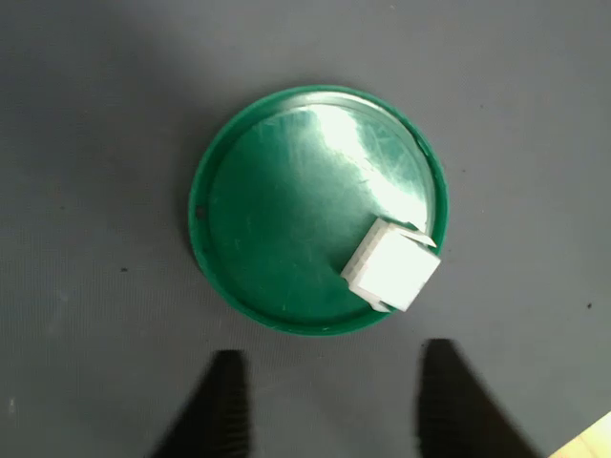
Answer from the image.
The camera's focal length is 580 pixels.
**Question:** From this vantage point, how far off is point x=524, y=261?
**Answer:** I'd say 21.9 cm.

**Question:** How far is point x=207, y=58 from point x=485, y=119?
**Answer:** approx 9.6 cm

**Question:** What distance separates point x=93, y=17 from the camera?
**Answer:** 18.1 cm, roughly.

